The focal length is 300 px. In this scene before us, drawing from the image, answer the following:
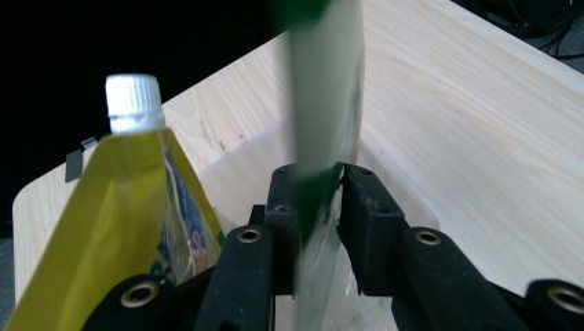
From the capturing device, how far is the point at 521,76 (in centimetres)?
30.6

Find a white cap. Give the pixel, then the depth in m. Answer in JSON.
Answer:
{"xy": [134, 102], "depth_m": 0.115}

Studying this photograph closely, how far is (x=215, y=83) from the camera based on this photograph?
0.40 meters

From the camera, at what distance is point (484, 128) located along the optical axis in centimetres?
28.8

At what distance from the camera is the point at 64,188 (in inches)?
14.39

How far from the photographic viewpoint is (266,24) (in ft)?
2.58

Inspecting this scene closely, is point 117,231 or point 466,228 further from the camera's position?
point 466,228

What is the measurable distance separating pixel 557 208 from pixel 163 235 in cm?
29.5

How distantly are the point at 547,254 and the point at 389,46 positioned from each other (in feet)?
0.87

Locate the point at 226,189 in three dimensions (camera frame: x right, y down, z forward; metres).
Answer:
(-0.052, 0.019, 0.239)

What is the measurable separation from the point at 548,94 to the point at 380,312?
265mm

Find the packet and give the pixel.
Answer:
[324, 90]

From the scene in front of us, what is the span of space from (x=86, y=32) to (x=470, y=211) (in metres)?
0.73

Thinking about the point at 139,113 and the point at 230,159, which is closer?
the point at 139,113

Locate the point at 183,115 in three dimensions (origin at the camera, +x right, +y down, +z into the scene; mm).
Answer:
(-138, -64, 381)

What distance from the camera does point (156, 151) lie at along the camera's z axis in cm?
11.8

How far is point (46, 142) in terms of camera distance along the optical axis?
0.71 m

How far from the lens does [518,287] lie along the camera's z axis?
222 mm
